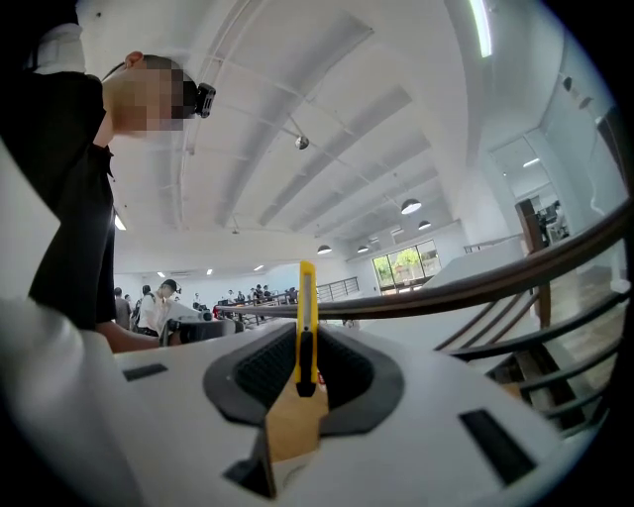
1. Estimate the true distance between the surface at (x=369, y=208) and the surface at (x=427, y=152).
Close to 2.61 m.
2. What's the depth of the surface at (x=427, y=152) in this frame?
2.87 m from the camera.
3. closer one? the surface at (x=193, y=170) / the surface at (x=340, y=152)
Going with the surface at (x=193, y=170).
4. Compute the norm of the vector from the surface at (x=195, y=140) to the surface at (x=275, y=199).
It's about 2.74 m.
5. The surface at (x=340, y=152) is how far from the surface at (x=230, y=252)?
Around 4.20 m.
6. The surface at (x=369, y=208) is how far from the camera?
Roughly 5.12 m from the viewpoint.
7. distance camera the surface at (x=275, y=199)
Maybe 4.19 m.
